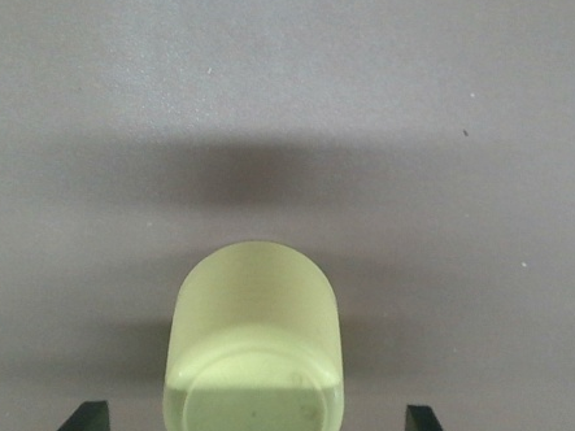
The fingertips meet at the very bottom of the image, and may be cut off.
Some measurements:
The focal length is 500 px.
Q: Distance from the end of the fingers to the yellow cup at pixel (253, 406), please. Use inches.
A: 0.6 inches
